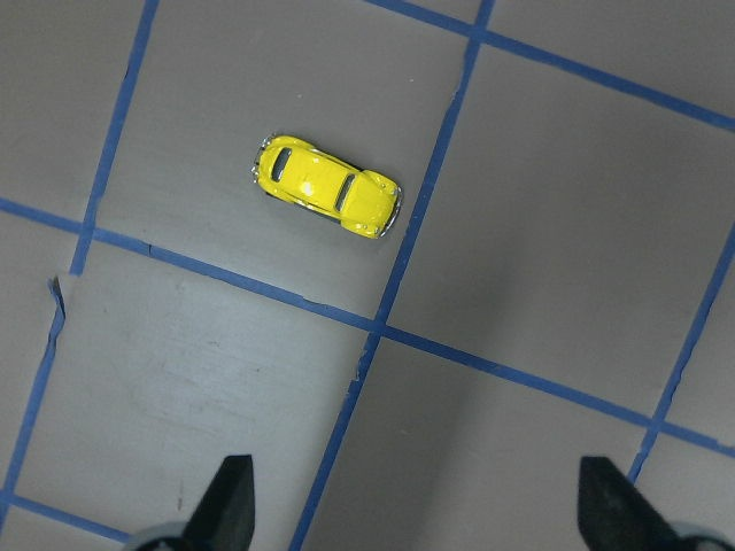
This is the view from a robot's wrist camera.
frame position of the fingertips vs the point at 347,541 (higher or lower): Higher
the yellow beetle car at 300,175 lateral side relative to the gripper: Left
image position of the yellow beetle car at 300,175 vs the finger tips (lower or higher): Higher
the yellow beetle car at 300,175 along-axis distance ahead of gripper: 0.229m
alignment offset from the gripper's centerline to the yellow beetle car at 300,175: Left by 0.062m, up by 0.107m
